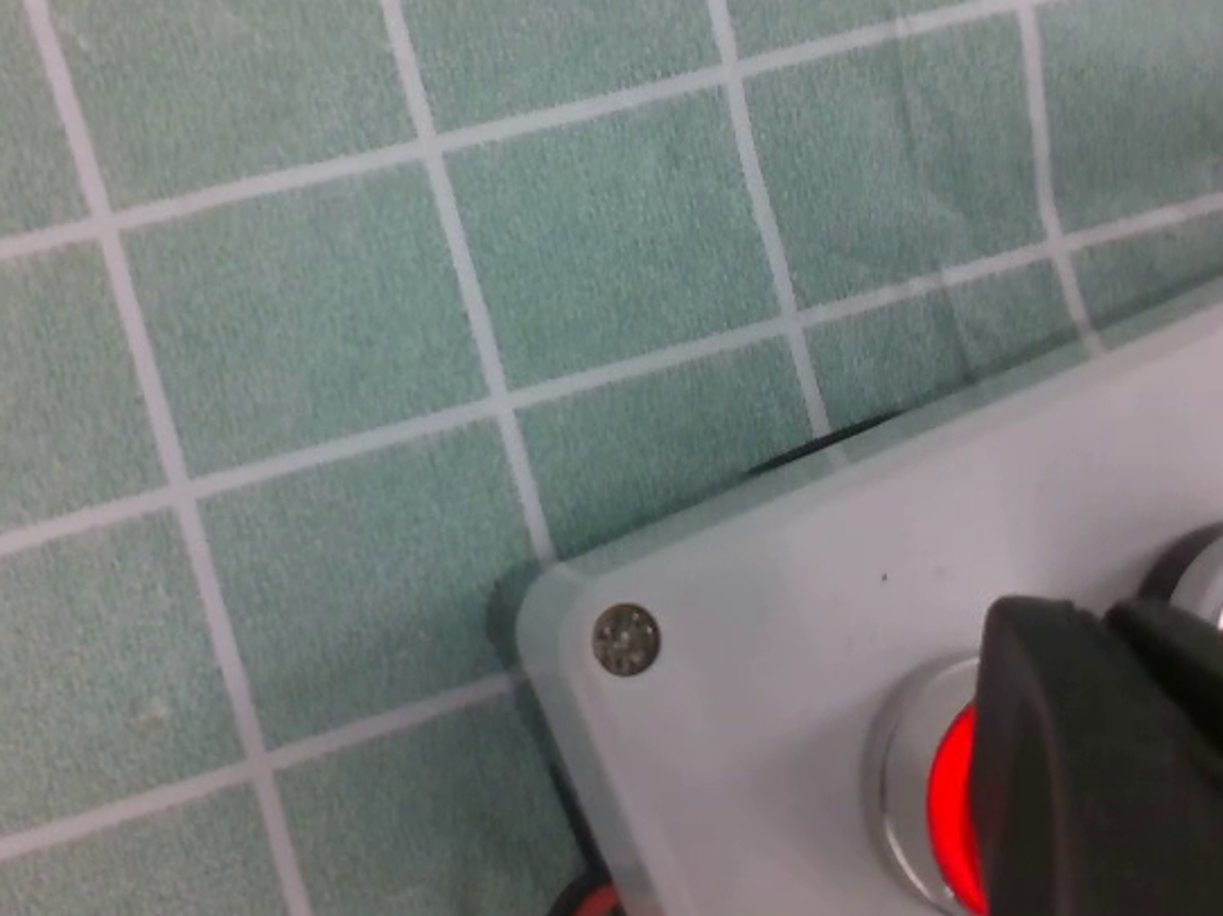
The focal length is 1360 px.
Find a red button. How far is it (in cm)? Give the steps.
Position in the image: (946, 797)
Edge pixels: (949, 728), (959, 902)
Apparent size = √((959 − 949)² + (902 − 728)²) = 174 px
Physical size ≈ 1.6 cm
Depth = focal length × physical size ÷ apparent size = 1360 × 1.6 ÷ 174 = 12.5 cm
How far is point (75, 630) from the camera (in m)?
0.19
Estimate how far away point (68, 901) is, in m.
0.18
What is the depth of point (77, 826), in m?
0.18
